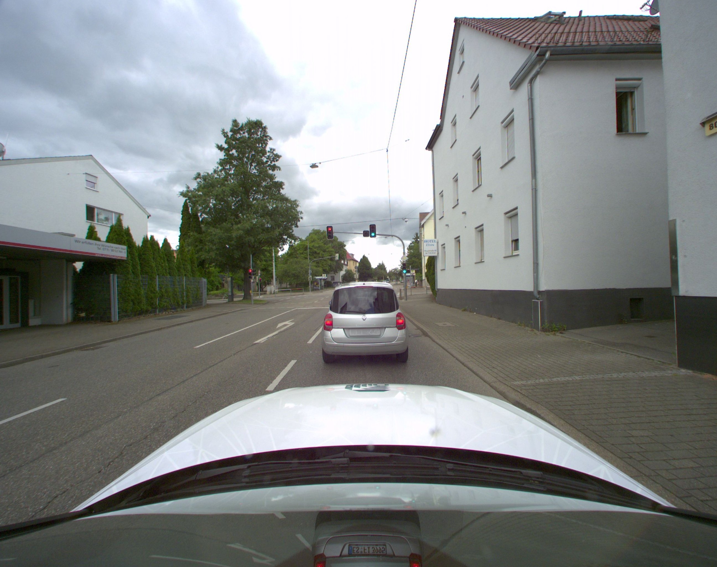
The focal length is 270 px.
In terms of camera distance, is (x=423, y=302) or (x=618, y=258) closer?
(x=618, y=258)

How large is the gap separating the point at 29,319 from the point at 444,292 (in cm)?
1920

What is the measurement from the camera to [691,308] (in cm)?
380

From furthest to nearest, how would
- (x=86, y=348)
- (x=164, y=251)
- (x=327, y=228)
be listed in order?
(x=327, y=228) → (x=164, y=251) → (x=86, y=348)

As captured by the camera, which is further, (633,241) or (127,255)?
(127,255)

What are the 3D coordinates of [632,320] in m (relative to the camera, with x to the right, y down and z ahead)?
(6.97, 0.98, 6.95)

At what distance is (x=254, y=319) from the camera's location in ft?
41.6

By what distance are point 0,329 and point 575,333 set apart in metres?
19.8

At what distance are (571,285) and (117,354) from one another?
38.3 feet

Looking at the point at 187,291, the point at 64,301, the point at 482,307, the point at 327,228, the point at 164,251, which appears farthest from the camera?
the point at 327,228

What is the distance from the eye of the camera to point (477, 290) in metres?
10.8

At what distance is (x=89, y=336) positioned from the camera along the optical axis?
909 cm

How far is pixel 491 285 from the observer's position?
381 inches

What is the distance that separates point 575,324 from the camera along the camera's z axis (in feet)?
22.7

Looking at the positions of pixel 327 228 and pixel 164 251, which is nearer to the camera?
pixel 164 251

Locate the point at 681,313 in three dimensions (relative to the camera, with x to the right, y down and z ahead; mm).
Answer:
(4655, 453, 3933)

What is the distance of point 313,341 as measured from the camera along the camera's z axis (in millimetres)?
7197

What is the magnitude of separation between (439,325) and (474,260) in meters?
3.97

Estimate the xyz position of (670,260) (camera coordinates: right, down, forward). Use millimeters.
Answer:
(4613, -313, 4025)

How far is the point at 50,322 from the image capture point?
1187 centimetres

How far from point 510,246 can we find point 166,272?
57.6 feet

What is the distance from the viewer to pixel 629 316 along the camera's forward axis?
694cm

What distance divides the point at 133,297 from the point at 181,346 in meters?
8.57
